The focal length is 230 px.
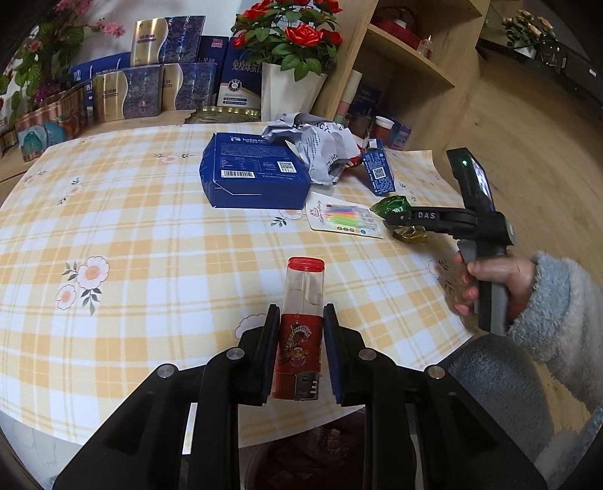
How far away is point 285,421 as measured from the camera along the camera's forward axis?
13.0cm

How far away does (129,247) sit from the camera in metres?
0.185

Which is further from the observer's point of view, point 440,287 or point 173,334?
point 440,287

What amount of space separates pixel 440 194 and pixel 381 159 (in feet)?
1.068

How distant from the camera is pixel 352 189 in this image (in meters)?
0.381

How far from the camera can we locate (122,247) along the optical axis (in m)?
0.182

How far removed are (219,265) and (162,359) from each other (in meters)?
0.099

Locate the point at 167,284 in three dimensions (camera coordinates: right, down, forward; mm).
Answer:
(-114, 29, 175)

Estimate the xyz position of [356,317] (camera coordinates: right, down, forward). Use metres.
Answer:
(0.054, 0.063, 0.208)

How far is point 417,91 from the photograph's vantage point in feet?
2.174

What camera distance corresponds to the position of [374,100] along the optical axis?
79.2cm

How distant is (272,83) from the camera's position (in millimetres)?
467

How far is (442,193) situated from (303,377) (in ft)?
2.149

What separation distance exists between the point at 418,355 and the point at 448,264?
19.3 centimetres

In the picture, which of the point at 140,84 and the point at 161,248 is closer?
the point at 161,248

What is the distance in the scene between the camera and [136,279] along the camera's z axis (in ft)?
0.546

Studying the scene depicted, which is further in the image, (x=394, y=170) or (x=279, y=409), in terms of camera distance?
(x=394, y=170)
